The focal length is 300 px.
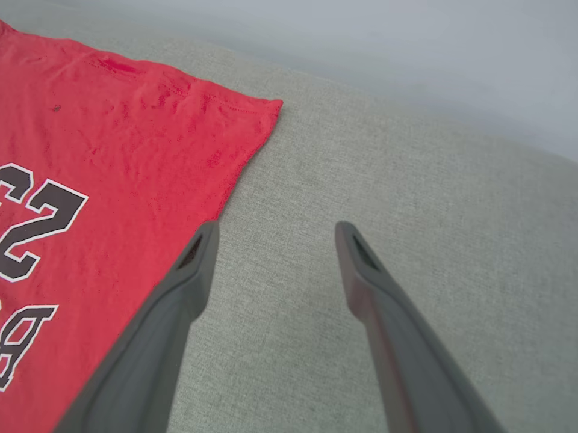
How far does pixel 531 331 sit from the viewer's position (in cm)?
22.8

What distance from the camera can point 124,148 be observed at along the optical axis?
0.824 ft

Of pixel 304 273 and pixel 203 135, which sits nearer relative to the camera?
pixel 304 273

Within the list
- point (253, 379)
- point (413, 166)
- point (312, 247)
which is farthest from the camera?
point (413, 166)

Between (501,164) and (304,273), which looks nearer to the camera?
(304,273)

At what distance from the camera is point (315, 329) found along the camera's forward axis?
21.0 centimetres

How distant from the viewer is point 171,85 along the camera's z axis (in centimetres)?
28.5

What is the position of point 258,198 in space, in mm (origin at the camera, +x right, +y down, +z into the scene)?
(-25, -15, 242)

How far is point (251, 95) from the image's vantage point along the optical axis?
29.2cm

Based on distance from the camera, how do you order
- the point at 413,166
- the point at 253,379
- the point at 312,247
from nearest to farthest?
the point at 253,379, the point at 312,247, the point at 413,166

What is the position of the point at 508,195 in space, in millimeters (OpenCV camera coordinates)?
(197, -19, 273)

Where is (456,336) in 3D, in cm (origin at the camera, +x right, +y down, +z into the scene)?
(12.1, 8.7, 21.9)

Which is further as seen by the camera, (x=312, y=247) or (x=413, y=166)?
(x=413, y=166)

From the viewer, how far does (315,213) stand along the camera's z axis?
9.52 inches

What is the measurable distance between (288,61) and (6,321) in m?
0.449

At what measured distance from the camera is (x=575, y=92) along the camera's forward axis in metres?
0.353

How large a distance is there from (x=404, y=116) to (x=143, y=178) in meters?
0.254

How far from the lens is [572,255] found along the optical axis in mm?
258

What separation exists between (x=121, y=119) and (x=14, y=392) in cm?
22.7

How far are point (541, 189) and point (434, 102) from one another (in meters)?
0.203

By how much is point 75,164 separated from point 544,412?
409 millimetres

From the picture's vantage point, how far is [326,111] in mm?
292

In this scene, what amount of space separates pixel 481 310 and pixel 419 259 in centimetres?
5.7
